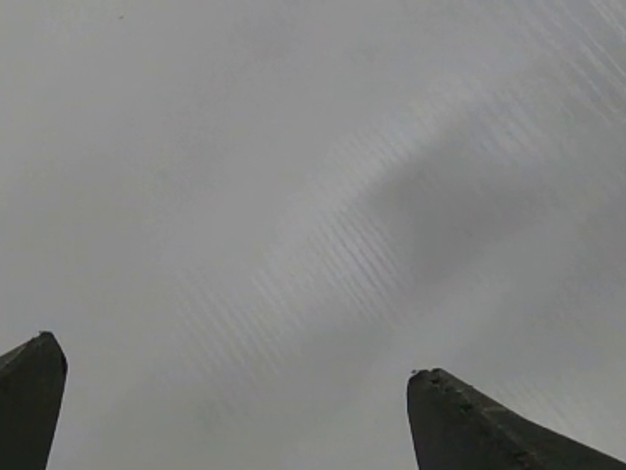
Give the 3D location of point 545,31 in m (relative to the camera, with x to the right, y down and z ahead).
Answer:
(0.073, -0.064, 0.225)

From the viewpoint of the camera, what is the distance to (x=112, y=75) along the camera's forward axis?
0.286m

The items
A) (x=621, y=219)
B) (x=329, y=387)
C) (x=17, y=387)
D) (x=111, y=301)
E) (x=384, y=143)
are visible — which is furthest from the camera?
(x=111, y=301)

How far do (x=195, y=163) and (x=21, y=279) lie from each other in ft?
0.395

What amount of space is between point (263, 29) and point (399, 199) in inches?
3.24

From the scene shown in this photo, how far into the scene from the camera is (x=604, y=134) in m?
0.223

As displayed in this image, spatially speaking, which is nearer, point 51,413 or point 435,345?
point 51,413

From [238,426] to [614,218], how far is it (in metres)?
0.173

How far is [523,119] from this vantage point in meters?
0.231

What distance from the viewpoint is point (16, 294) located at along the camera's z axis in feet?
1.075

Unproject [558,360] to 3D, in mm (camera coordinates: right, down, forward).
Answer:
(86, 45, 238)

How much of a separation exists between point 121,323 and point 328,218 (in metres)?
0.116

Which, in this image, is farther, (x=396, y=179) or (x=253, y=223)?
(x=253, y=223)

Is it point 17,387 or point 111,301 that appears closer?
point 17,387

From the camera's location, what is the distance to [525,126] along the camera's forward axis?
231mm

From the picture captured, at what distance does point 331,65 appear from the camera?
0.251 m

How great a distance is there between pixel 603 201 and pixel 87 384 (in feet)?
0.797

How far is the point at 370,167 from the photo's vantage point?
0.252 metres

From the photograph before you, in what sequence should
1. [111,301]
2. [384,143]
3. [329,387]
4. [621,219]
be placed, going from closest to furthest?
[621,219], [384,143], [329,387], [111,301]

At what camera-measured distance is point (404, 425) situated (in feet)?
0.859

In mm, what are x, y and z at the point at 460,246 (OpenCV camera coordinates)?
(53, 5, 245)

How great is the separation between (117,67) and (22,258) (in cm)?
11.0

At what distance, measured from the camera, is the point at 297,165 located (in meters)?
0.262
